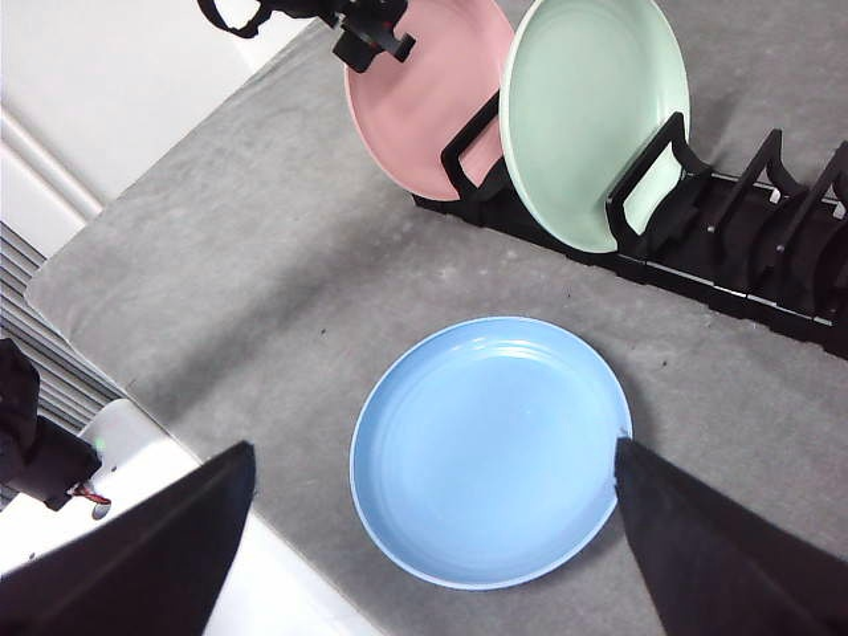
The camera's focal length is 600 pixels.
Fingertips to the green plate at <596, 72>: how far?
41.4 cm
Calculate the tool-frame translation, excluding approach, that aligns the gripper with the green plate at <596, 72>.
right 12.3 cm, up 8.0 cm
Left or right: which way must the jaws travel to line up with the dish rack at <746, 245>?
right
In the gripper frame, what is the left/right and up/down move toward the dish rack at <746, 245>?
right 22.4 cm, down 3.7 cm
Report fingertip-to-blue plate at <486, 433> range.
31.6 cm
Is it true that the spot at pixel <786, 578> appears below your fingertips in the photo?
yes
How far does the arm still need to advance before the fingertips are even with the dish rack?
31.6 cm
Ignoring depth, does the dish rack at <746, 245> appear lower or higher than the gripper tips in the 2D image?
higher
